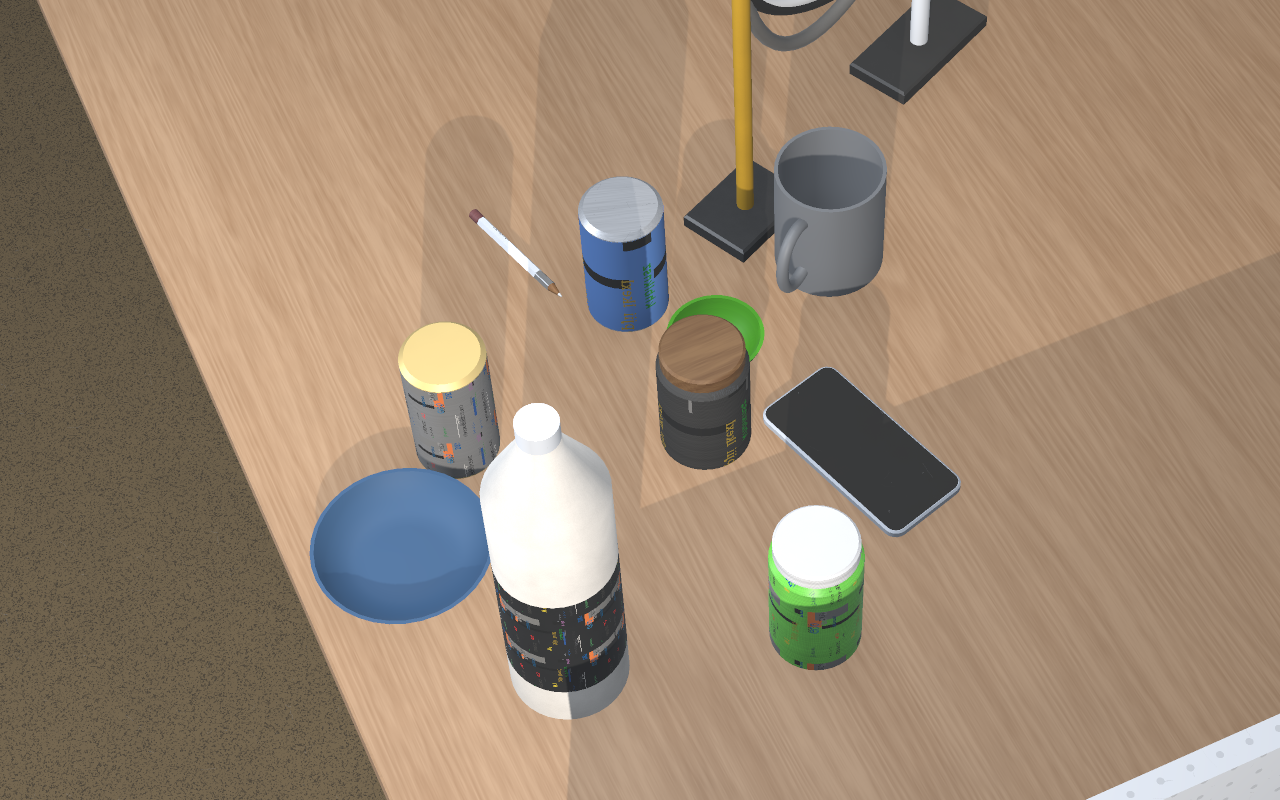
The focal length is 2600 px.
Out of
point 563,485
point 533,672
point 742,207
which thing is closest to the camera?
point 563,485

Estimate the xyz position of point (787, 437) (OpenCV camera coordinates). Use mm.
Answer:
(114, 29, 2013)

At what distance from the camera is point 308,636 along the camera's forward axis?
2.893 meters

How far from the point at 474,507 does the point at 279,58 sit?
0.528 m

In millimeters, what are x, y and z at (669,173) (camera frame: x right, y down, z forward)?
(25, -190, 2186)

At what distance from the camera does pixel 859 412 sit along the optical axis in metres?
2.023

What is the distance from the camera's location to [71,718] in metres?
2.846

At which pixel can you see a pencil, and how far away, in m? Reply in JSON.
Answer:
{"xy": [514, 251], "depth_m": 2.134}

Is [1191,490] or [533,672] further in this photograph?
[1191,490]

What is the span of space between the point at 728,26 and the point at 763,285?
291 mm

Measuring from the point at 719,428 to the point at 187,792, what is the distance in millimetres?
1067

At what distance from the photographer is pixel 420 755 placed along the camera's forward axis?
1.875 meters

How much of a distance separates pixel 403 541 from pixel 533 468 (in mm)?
331

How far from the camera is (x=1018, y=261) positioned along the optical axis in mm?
2114

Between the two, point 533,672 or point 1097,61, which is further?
point 1097,61

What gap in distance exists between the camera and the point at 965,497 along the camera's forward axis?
198.3 centimetres

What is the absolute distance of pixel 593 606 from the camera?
5.826 ft

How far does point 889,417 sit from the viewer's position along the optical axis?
2.019 meters
